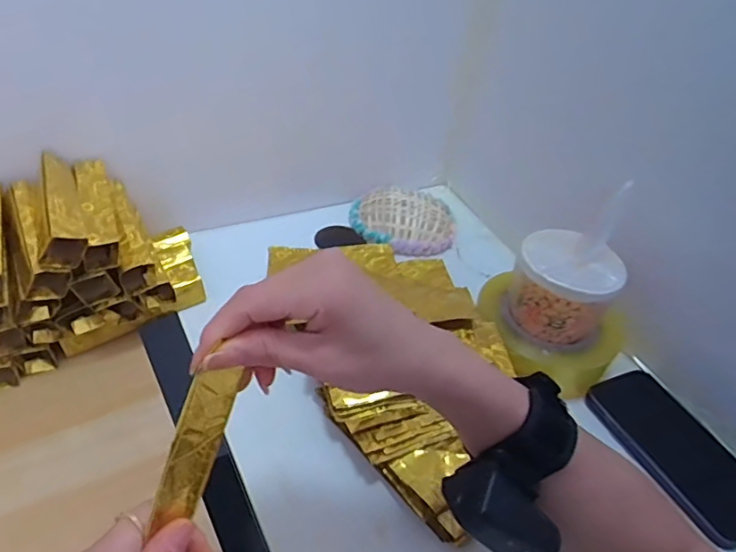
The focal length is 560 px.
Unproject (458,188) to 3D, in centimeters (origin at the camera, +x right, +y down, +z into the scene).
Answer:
(11.9, -11.5, 75.7)

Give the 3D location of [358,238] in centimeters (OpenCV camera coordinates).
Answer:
(-1.2, -4.3, 65.9)

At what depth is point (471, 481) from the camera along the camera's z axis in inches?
11.60

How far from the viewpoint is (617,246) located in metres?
0.540

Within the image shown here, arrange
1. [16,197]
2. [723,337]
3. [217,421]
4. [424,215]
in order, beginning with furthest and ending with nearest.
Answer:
1. [424,215]
2. [723,337]
3. [16,197]
4. [217,421]

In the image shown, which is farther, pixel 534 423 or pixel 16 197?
pixel 16 197

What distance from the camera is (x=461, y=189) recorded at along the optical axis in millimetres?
754

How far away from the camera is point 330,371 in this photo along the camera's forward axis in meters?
0.270

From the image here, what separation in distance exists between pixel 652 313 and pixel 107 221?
0.517 metres

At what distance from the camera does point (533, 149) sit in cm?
55.8

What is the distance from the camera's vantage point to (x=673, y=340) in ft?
1.901

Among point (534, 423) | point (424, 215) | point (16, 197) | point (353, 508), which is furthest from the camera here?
point (424, 215)

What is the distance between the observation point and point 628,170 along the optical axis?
0.450m

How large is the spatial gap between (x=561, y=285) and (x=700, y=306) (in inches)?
5.69

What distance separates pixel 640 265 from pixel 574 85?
0.184 meters

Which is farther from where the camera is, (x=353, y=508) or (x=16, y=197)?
(x=16, y=197)

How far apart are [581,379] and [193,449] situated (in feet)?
1.181

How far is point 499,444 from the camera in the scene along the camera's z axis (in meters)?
0.317

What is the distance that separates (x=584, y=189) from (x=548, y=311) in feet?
0.393

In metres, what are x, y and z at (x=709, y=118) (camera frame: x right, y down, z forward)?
(0.185, -0.086, 0.322)

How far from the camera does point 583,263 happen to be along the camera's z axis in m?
0.490

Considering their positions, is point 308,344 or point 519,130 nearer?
point 308,344

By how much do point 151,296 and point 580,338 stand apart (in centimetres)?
38.1
